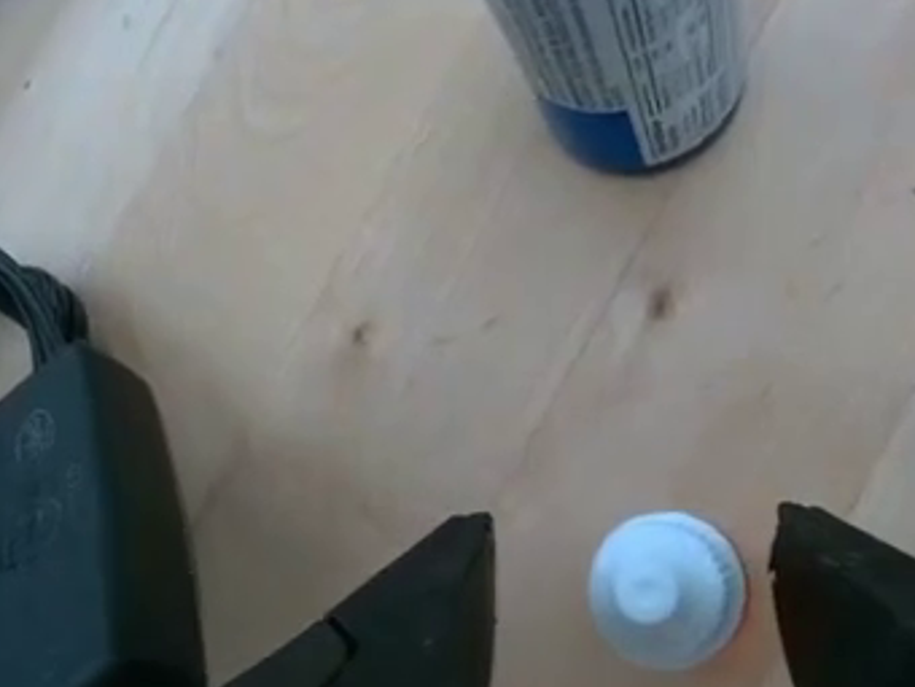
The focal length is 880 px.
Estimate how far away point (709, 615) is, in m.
0.092
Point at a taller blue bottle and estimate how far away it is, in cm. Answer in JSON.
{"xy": [601, 6], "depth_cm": 10.0}
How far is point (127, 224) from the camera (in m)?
0.165
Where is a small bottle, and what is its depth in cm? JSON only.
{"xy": [666, 594], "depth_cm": 9.0}
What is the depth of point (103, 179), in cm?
16.9
